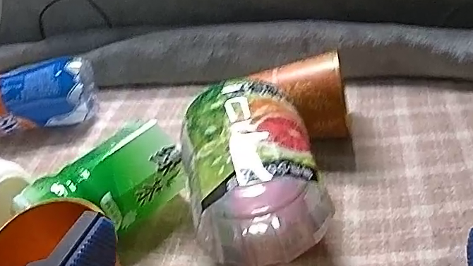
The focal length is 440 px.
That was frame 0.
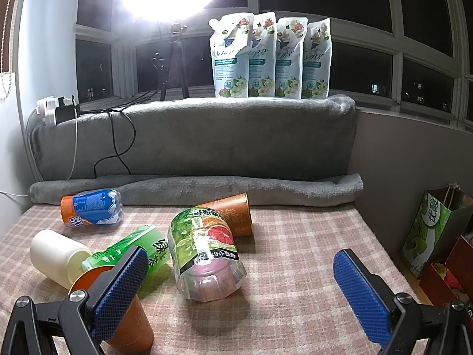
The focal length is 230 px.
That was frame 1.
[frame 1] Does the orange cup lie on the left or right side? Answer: left
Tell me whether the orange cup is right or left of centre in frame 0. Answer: right
